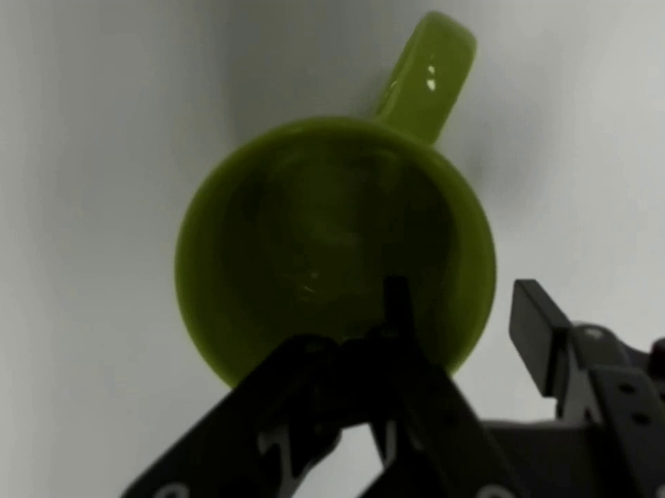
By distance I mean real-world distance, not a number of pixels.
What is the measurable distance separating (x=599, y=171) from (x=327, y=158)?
11.8 centimetres

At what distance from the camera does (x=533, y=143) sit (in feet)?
0.689

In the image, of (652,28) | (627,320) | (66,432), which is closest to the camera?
(652,28)

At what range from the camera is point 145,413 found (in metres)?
0.253

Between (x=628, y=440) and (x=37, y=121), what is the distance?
233 millimetres

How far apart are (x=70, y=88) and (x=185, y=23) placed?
54mm

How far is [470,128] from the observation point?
21.0 centimetres

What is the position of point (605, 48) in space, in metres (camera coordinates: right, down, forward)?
(0.111, -0.082, 0.199)

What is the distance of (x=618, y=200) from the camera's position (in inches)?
8.47

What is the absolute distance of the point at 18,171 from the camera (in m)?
0.223

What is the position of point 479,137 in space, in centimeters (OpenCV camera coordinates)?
(6.2, -4.7, 21.0)

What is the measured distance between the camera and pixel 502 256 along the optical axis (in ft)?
0.738

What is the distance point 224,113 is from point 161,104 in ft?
0.082

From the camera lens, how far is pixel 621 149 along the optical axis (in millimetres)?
209

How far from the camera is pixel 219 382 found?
248 millimetres

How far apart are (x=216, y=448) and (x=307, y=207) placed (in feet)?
0.409

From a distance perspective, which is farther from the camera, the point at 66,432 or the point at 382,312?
the point at 66,432

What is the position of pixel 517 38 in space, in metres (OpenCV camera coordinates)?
(0.074, -0.085, 0.199)

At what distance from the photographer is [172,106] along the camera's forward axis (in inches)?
8.39

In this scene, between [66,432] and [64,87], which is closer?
[64,87]

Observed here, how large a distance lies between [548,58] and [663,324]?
13.6 cm

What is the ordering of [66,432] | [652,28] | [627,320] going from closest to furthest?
[652,28], [627,320], [66,432]
